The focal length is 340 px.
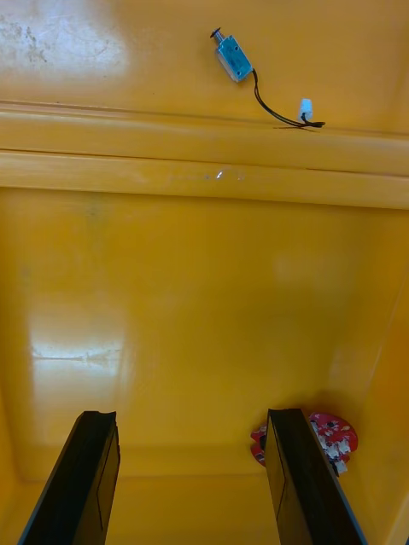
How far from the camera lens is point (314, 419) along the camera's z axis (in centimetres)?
28.3

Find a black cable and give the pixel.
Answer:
(305, 108)

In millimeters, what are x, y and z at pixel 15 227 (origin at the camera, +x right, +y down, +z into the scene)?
(-121, -29, 209)

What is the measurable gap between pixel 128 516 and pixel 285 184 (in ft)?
0.986

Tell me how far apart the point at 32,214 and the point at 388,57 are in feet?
0.763

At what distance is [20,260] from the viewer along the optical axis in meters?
0.218

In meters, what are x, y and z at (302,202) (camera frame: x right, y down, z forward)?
(0.045, -0.032, 0.155)

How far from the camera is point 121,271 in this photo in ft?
0.747

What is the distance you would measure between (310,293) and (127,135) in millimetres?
173

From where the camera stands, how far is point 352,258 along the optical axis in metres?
0.240

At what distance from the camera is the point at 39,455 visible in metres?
0.287

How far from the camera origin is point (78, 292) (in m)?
0.231

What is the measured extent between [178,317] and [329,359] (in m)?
0.128

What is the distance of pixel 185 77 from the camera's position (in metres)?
0.185

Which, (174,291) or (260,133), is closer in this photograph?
(260,133)

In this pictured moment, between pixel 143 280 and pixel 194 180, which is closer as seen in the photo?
pixel 194 180

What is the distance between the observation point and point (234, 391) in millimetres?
279

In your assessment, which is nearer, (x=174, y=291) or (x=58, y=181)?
(x=58, y=181)
